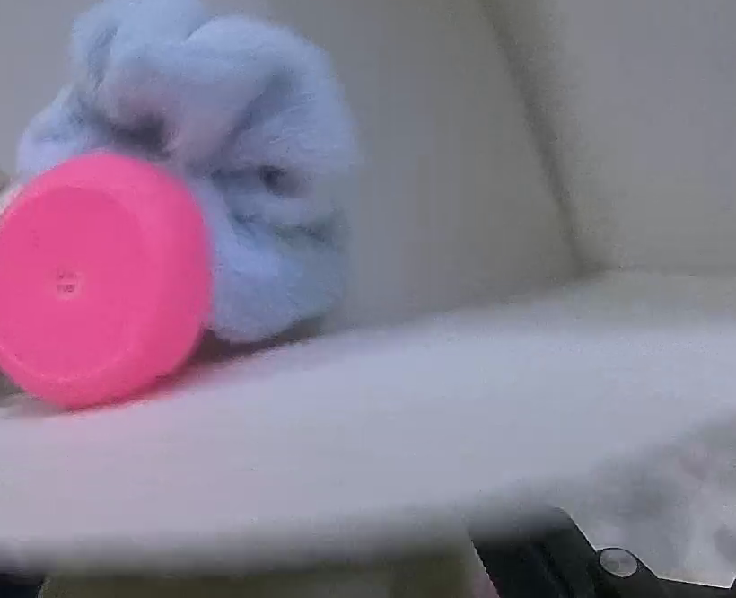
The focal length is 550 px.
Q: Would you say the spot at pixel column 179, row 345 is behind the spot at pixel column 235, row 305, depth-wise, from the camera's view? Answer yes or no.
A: no
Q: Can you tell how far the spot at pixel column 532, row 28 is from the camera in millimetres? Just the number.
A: 134
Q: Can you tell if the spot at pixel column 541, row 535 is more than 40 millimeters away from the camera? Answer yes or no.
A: yes
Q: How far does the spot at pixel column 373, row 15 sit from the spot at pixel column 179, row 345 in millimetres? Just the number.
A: 113
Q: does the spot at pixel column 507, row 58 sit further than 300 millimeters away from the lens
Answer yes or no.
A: no
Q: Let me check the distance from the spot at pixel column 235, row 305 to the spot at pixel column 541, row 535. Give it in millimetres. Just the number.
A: 72
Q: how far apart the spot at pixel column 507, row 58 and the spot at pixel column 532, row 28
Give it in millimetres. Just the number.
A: 13
